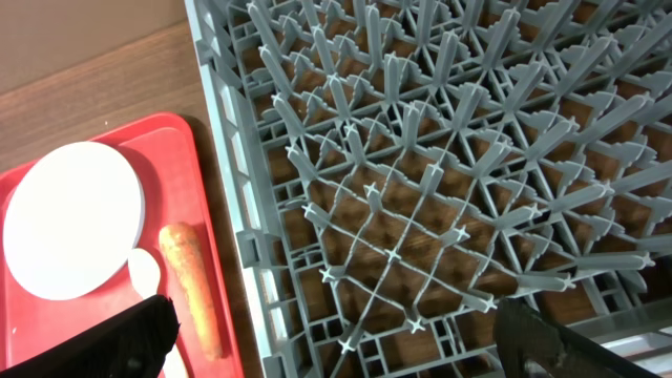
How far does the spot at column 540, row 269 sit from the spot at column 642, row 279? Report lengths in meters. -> Approx. 0.072 m
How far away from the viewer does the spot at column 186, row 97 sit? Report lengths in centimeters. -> Approx. 42.7 cm
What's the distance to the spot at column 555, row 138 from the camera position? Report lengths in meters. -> Approx. 0.275 m
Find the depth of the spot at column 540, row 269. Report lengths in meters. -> Approx. 0.308 m
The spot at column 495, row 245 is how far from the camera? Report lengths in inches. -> Approx. 12.6 in
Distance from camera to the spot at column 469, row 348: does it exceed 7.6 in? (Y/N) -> Y
